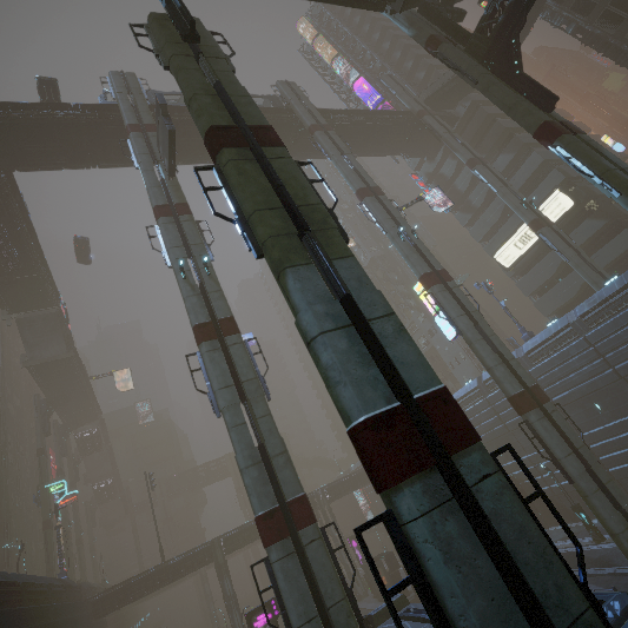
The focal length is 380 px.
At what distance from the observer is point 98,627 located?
38170 mm

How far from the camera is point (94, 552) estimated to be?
2764 inches

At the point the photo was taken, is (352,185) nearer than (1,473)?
Yes

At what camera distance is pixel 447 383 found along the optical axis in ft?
216

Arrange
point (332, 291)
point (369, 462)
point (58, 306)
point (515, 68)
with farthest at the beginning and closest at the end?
point (58, 306) > point (515, 68) > point (332, 291) > point (369, 462)

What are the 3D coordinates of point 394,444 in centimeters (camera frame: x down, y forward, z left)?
(217, 651, -132)

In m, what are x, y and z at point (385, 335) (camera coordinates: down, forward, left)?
(0.41, 7.86, -1.45)

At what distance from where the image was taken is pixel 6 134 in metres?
26.5

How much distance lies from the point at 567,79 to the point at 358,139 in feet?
180

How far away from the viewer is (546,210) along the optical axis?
41.1 m

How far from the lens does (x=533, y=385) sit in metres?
22.7

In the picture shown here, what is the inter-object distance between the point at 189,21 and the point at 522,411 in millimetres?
23906

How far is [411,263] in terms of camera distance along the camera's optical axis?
26437mm

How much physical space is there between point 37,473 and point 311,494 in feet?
173

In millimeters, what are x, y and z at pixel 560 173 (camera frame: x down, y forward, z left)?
(-14536, 39726, -25200)

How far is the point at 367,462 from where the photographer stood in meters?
6.60

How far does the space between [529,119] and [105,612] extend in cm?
5271

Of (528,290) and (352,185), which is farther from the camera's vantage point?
(528,290)

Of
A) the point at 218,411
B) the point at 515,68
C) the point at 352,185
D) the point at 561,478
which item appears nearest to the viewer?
the point at 218,411

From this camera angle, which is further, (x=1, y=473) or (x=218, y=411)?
(x=1, y=473)

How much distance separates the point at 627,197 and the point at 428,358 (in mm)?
52651

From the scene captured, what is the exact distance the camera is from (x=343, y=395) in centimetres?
696

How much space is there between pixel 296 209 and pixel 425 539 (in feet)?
23.3
